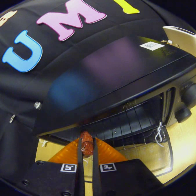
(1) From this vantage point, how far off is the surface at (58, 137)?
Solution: About 20.2 centimetres
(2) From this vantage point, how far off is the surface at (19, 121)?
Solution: About 66.0 centimetres
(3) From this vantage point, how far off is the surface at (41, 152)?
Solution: About 38.3 centimetres
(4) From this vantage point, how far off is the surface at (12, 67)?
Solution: About 45.4 centimetres
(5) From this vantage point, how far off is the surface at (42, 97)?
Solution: About 67.5 centimetres
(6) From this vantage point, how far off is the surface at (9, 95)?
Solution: About 56.0 centimetres
